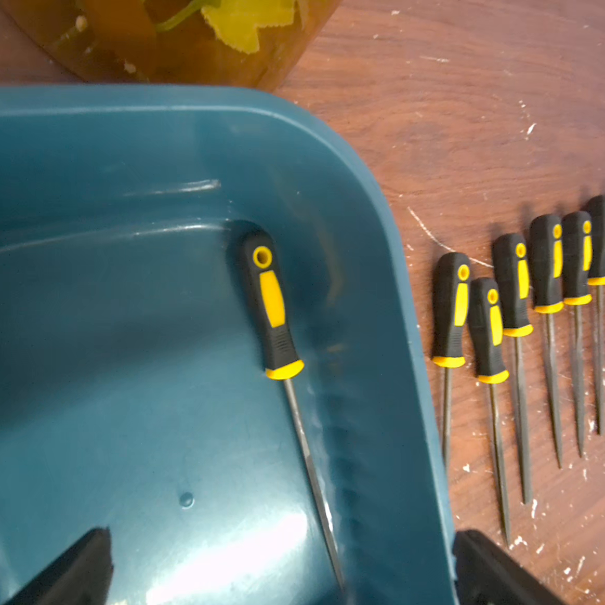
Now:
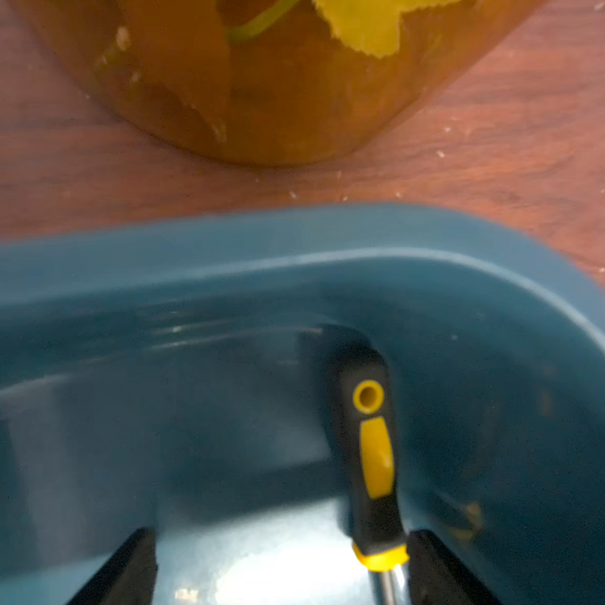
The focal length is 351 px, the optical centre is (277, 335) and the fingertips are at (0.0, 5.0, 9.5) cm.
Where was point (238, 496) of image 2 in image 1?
[180, 337]
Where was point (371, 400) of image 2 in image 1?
[264, 259]
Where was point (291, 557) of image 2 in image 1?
[221, 377]
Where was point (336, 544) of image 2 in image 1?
[252, 371]
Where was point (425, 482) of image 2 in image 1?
[306, 322]
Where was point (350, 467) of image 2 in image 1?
[256, 308]
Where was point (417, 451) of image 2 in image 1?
[299, 303]
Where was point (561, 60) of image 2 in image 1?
[358, 65]
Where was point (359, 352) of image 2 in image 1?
[255, 232]
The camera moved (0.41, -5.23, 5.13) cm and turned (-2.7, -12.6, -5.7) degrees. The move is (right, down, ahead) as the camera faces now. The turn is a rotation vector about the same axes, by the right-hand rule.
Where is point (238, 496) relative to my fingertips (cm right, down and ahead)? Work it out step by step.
In image 1: (180, 337)
Lens distortion: small
Without the rotation = (180, 337) rotated by (2.7, 12.6, 5.7) degrees = (260, 315)
Disparity in y = 315 - 496 = -181 px
Pixels from centre = 315 - 335 = -20 px
Depth = (focal length * move down - pixels from centre * move ahead) / disparity = (351 * (-5.23) - (-20) * 5.13) / (-181) = (-1835.73 - (-102.6)) / (-181) = -1733.13 / (-181) = 9.6 cm
Right of the camera ≈ -1.1 cm
Down from the camera ≈ 4.1 cm
From the fingertips = (right, down, depth) - fingertips = (-1.1, 4.1, 9.6) - (0.0, 5.0, 9.5) = (-1.1, -0.9, 0.1) cm
Would the fingertips close on that exact spot? maybe
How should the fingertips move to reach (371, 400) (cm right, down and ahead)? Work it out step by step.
In image 1: (264, 259)
Lens distortion: small
Without the rotation = (264, 259) rotated by (2.7, 12.6, 5.7) degrees = (351, 243)
Disparity in y = 243 - 400 = -157 px
Pixels from centre = 243 - 335 = -92 px
Depth = (focal length * move down - pixels from centre * move ahead) / disparity = (351 * (-5.23) - (-92) * 5.13) / (-157) = (-1835.73 - (-471.96)) / (-157) = -1363.77 / (-157) = 8.7 cm
Right of the camera = (x - centre x) * depth / focal length = (371 - 277) * 8.7 / 351 = 2.3 cm
Down from the camera = (y - centre y) * depth / focal length = (400 - 335) * 8.7 / 351 = 1.6 cm
From the fingertips = (right, down, depth) - fingertips = (2.3, 1.6, 8.7) - (0.0, 5.0, 9.5) = (2.3, -3.4, -0.8) cm
Would the fingertips close on that exact spot? no
